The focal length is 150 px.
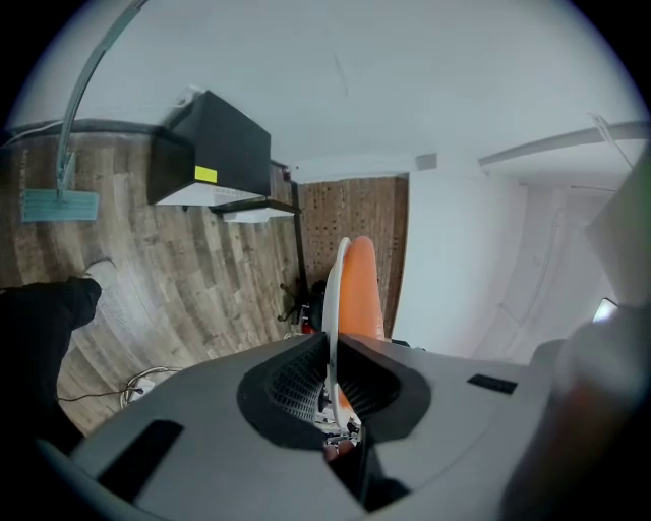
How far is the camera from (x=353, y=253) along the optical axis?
13.2 cm

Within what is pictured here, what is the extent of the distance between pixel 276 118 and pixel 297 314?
1.996 m

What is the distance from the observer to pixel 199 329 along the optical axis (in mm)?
762

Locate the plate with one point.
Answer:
[333, 296]

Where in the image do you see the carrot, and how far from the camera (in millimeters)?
(360, 289), 122 millimeters

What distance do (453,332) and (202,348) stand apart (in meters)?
2.995

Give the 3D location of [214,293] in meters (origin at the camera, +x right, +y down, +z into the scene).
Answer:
(-0.762, 0.241, 0.893)

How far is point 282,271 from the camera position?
5.761ft

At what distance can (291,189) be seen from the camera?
1.856m

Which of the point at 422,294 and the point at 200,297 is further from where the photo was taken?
the point at 422,294

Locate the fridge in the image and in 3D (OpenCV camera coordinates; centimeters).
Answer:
(219,154), at (-36.5, -35.6, 40.0)

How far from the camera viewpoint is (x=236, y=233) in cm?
108.0

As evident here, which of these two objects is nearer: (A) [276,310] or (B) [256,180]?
(B) [256,180]

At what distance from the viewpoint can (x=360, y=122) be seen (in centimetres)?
72.3

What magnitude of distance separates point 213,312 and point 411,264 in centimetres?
197.4

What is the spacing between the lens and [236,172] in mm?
492

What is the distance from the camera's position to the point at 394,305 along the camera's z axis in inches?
81.26

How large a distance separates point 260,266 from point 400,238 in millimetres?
1599

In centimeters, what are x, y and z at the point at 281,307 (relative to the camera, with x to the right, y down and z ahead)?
(-53.8, 59.4, 174.2)

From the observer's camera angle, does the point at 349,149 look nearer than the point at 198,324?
No
